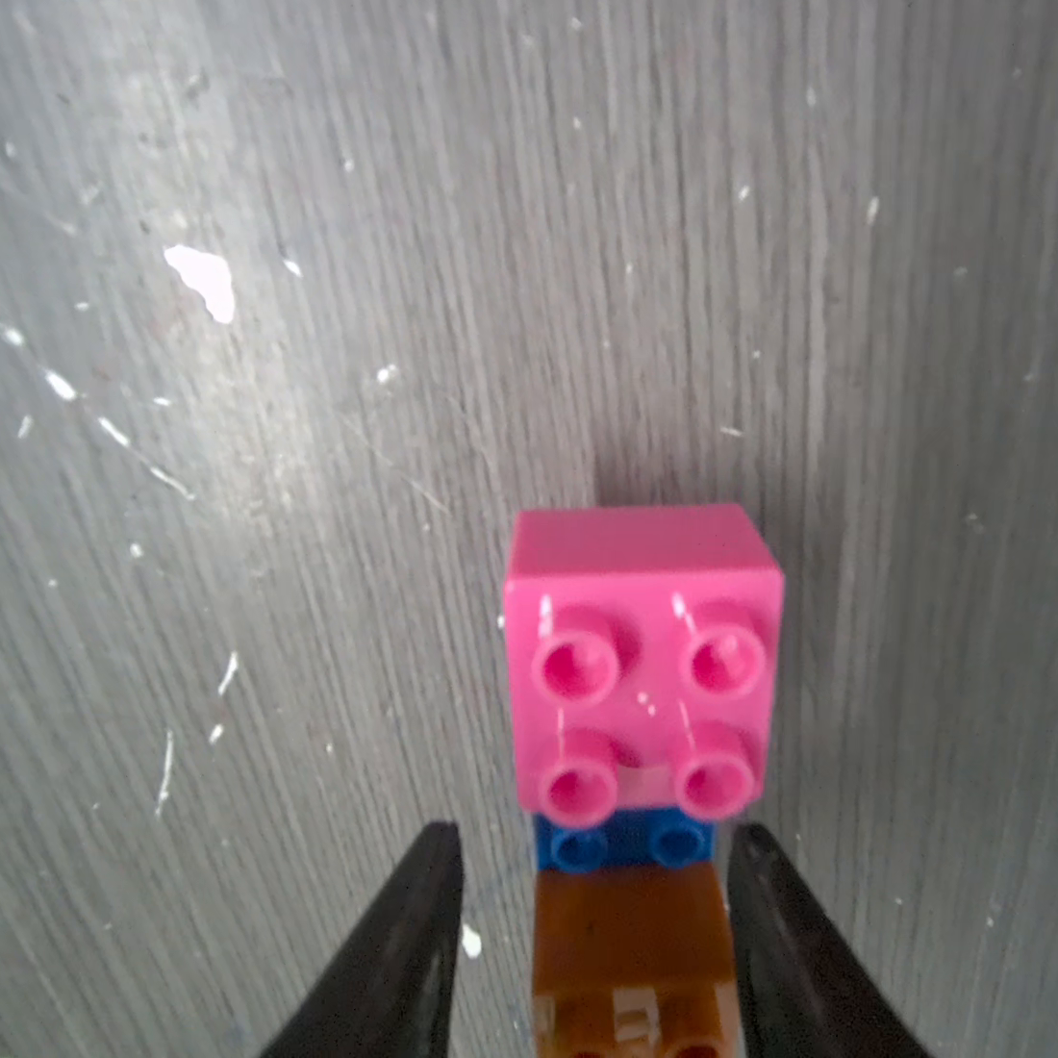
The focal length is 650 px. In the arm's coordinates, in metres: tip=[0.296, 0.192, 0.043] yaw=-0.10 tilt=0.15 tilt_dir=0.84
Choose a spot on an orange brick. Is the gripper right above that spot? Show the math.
Orange brick: pixel (627, 952)
Going straight down, the gripper lands at: (623, 845)
Gap right in the picture ≈ 0.000 m
Gap up in the picture ≈ -0.008 m
Picture right, in the arm's axes = (cos(yaw), sin(yaw)) = (cos(-0.10), sin(-0.10)) = (0.995, -0.100)
Picture up, in the arm's axes = (-sin(yaw), cos(yaw)) = (0.100, 0.995)
Move = gap right × picture right + gap up × picture up = 0.000 × (0.995, -0.100) + (-0.008) × (0.100, 0.995) = (-0.001, -0.008) m
Target = tip + move = (0.296, 0.192) + (-0.001, -0.008) = (0.295, 0.184) m
Length of the move = √((-0.001)² + (-0.008)²) = 0.008 m
Lined up (within 0.02 m)? 0.008 < 0.02, so yes
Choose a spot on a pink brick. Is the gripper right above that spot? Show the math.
Pink brick: pixel (642, 664)
Going straight down, the gripper lands at: (623, 845)
Gap right in the picture ≈ 0.000 m
Gap up in the picture ≈ 0.037 m
Picture right, in the arm's axes = (cos(yaw), sin(yaw)) = (cos(-0.10), sin(-0.10)) = (0.995, -0.100)
Picture up, in the arm's axes = (-sin(yaw), cos(yaw)) = (0.100, 0.995)
Move = gap right × picture right + gap up × picture up = 0.000 × (0.995, -0.100) + 0.037 × (0.100, 0.995) = (0.004, 0.037) m
Target = tip + move = (0.296, 0.192) + (0.004, 0.037) = (0.300, 0.229) m
Length of the move = √(0.004² + 0.037²) = 0.037 m
Lined up (within 0.02 m)? 0.037 ≥ 0.02, so no
